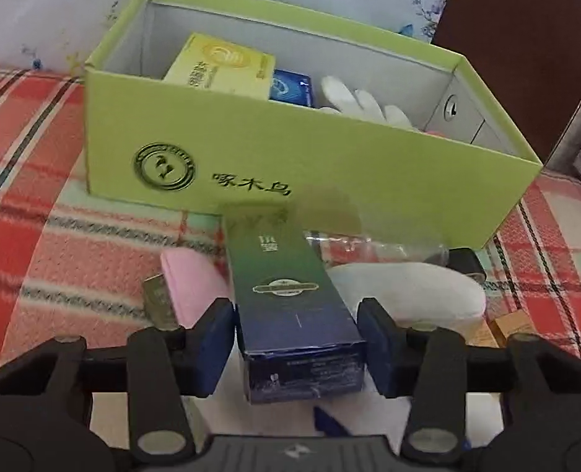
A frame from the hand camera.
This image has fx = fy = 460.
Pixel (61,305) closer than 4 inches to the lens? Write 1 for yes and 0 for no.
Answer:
0
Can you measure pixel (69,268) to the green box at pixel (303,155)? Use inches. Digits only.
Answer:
5.5
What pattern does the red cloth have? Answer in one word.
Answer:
Plaid
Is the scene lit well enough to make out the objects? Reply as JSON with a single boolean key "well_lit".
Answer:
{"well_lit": true}
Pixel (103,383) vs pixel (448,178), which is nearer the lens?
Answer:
pixel (103,383)
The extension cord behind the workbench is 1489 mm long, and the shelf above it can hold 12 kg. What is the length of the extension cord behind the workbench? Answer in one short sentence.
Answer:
The extension cord is 1489 mm long.
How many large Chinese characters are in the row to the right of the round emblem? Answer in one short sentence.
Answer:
There are three characters in the row.
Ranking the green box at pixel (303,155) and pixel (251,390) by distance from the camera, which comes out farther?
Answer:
green box at pixel (303,155)
